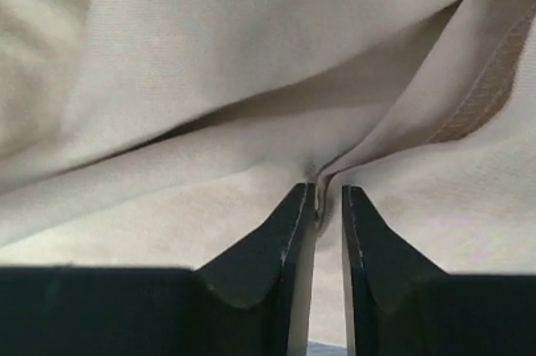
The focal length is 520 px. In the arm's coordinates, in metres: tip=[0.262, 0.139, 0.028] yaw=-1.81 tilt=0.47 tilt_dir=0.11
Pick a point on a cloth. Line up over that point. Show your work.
Cloth: at (474, 23)
Going straight down, the gripper lands at: (327, 192)
Gap right in the picture ≈ 0.036 m
Gap up in the picture ≈ 0.053 m
Picture right, in the arm's axes = (cos(yaw), sin(yaw)) = (cos(-1.81), sin(-1.81)) = (-0.237, -0.972)
Picture up, in the arm's axes = (-sin(yaw), cos(yaw)) = (0.972, -0.237)
Move = gap right × picture right + gap up × picture up = 0.036 × (-0.237, -0.972) + 0.053 × (0.972, -0.237) = (0.043, -0.048) m
Goal = tip + move = (0.262, 0.139) + (0.043, -0.048) = (0.305, 0.091) m
Distance to move = √(0.043² + (-0.048)²) = 0.064 m
Lined up before moving (within 0.02 m)? 0.064 ≥ 0.02, so no
